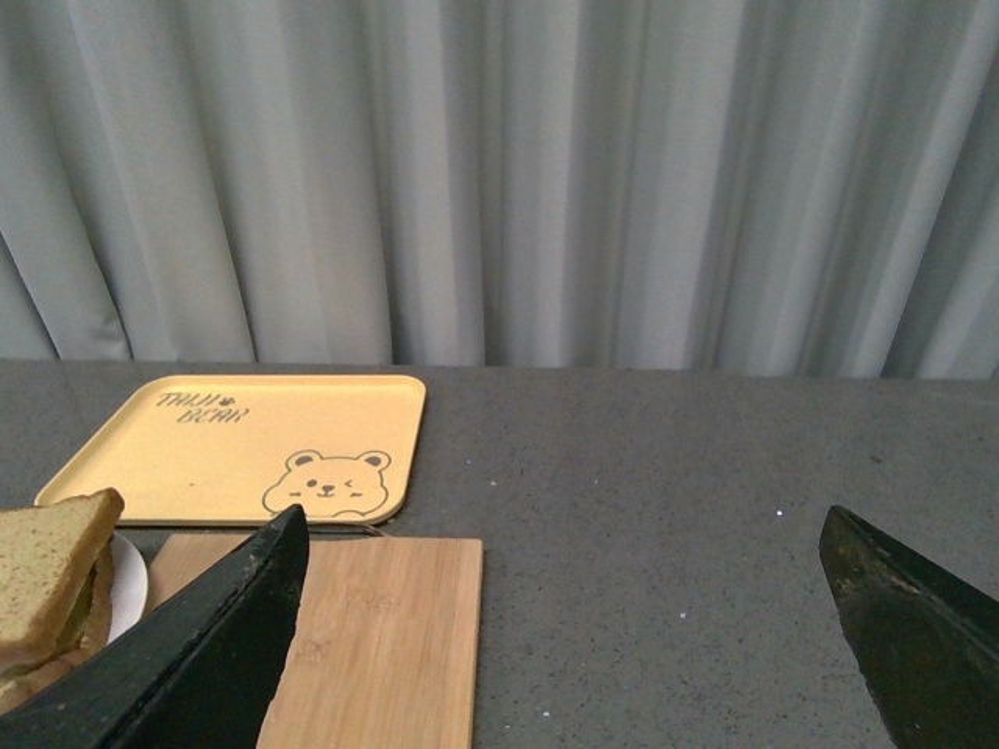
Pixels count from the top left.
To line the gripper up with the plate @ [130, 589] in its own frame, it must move 0.251 m down.
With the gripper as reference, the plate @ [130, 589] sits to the left.
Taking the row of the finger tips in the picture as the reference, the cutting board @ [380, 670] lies below it.
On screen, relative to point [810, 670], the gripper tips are higher.
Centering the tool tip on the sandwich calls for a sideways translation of 0.267 m to the left.
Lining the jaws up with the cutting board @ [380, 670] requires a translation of 0.080 m to the left and 0.265 m down.
